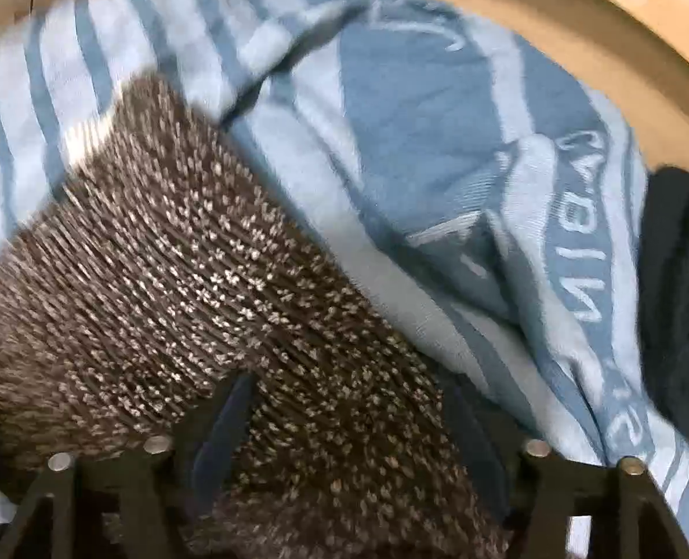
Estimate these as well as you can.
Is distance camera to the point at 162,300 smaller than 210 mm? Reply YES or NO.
YES.

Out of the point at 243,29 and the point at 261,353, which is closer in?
The point at 261,353.

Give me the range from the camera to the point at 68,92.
163 mm.

